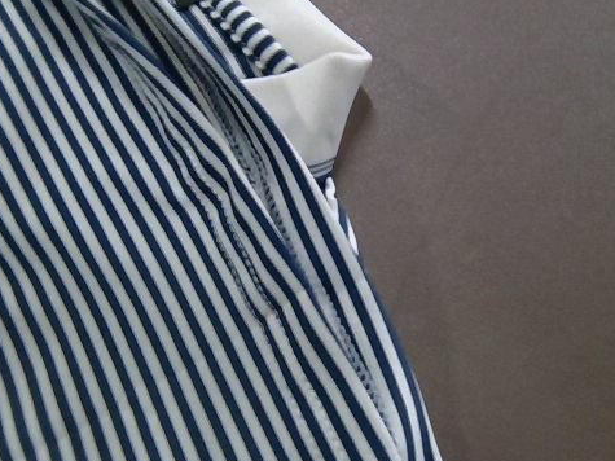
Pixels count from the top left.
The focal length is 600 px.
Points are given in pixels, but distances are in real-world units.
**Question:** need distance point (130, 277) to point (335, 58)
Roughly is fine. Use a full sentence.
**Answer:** Between point (130, 277) and point (335, 58), the distance is 4 inches.

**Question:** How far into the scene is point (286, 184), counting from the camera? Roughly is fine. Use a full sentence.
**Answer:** In this image, the depth of point (286, 184) is roughly 7 inches.

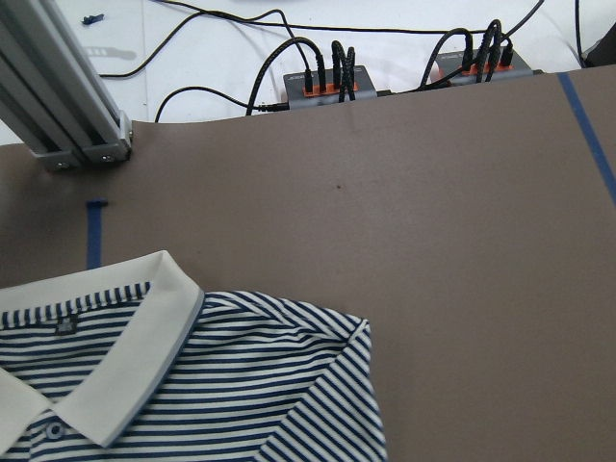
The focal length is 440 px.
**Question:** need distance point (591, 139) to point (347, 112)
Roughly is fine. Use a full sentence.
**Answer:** Between point (591, 139) and point (347, 112), the distance is 8 inches.

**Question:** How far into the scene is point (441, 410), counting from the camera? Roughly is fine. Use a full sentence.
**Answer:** In this image, the depth of point (441, 410) is roughly 11 inches.

